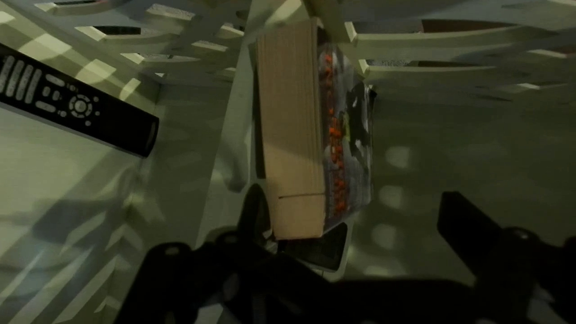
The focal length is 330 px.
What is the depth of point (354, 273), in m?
0.354
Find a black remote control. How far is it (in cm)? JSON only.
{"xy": [41, 91], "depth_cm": 33.8}
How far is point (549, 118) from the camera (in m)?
0.307
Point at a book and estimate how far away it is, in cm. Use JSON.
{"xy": [317, 99], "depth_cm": 16.4}
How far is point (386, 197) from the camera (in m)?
0.353
